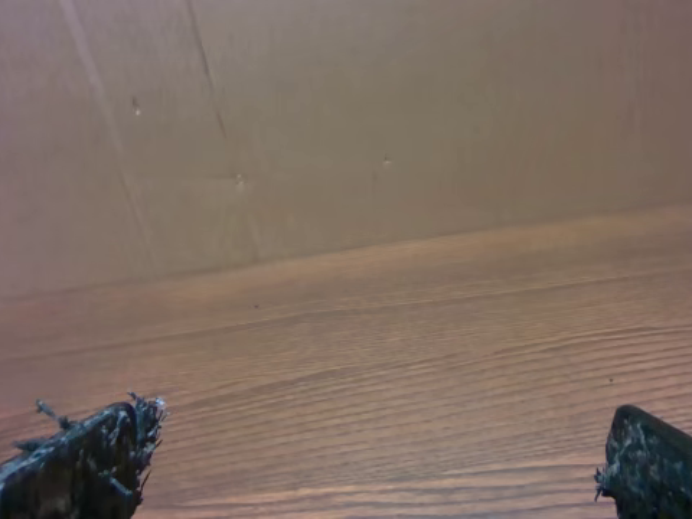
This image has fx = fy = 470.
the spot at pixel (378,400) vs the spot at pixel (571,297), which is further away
spot at pixel (571,297)
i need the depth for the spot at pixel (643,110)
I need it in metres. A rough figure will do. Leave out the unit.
0.55
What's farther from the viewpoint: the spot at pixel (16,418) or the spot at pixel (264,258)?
spot at pixel (264,258)
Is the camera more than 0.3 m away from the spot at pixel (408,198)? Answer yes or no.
yes
